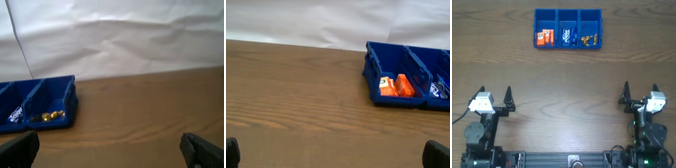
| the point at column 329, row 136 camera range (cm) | 32 |
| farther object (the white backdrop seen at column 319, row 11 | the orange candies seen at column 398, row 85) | white backdrop |
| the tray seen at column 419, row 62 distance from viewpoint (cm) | 41 |
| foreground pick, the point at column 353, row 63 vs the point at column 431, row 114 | point at column 431, row 114 |
